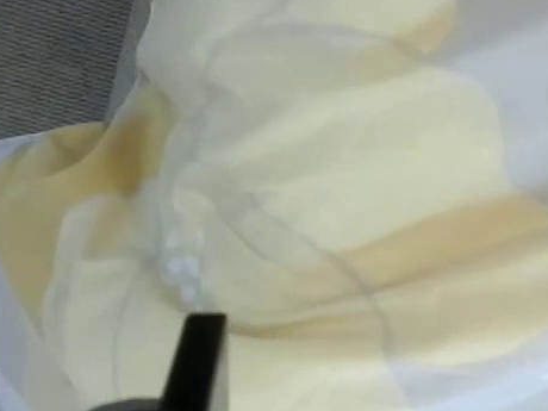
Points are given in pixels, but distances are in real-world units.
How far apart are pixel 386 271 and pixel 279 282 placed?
0.052m

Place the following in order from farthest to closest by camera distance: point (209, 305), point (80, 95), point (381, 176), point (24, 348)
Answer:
point (80, 95) → point (24, 348) → point (209, 305) → point (381, 176)

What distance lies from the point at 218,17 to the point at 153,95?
211 mm

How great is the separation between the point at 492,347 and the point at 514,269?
0.037 m

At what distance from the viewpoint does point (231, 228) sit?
42.6 cm

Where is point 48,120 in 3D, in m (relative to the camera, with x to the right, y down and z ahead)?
(-0.272, -0.101, 1.071)

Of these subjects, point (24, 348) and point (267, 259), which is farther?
point (24, 348)

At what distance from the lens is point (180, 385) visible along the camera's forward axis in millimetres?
128

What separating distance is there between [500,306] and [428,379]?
0.155 feet

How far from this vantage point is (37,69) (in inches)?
41.04

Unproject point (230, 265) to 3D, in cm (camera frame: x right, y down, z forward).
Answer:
(-2.1, 3.0, 43.1)

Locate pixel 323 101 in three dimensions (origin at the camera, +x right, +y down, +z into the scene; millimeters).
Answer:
(22, -45, 382)

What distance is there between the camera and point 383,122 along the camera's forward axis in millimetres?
378

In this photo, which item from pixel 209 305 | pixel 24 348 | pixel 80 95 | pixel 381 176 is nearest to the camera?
pixel 381 176

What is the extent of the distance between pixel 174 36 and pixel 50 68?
0.645 meters

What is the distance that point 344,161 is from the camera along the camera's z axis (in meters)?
0.388

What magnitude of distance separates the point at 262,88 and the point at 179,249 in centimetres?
10.9

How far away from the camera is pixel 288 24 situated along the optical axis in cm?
37.7

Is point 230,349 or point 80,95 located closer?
point 230,349

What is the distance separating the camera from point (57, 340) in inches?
19.28

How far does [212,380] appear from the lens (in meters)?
0.130

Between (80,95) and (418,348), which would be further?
(80,95)

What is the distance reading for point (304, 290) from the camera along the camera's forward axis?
410mm
